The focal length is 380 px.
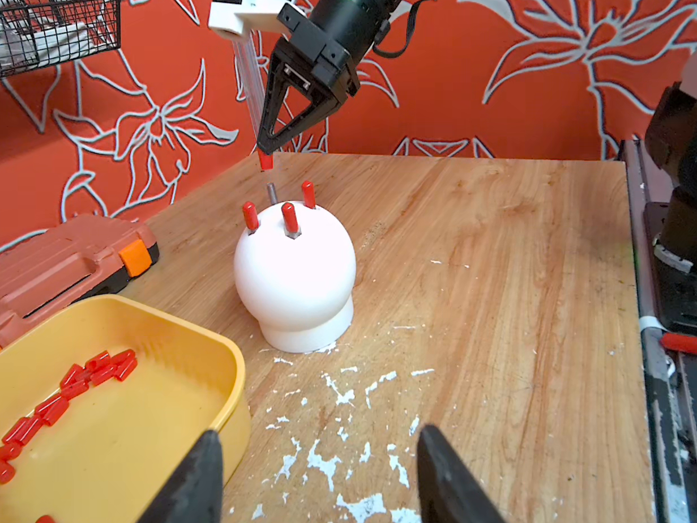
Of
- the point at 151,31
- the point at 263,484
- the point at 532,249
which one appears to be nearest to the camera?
the point at 263,484

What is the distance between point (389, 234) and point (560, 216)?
8.14 inches

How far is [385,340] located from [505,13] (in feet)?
1.816

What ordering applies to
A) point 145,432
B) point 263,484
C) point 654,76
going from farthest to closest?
point 654,76
point 145,432
point 263,484

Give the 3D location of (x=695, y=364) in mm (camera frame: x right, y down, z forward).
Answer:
(259, 71, 320)

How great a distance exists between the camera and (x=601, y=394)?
304 mm

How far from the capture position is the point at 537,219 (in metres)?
0.493

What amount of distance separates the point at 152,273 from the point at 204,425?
27.7 cm

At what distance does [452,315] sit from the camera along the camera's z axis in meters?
0.385

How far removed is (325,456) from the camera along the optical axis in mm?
289

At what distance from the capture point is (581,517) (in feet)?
0.807

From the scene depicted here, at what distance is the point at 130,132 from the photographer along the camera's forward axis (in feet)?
2.201

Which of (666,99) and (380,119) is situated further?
(380,119)

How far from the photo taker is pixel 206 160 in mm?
848

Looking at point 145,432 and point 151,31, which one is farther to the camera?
point 151,31

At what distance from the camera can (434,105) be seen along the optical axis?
0.744 meters

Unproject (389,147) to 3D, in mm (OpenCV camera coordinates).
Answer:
(88, -236, 834)

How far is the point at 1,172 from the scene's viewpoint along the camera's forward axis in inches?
19.87

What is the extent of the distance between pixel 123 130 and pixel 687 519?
2.694 ft

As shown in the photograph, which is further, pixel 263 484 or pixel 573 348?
pixel 573 348

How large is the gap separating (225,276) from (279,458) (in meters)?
0.252

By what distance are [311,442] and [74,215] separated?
0.565 m

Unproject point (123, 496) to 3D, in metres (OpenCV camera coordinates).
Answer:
(-0.166, 0.160, 0.278)
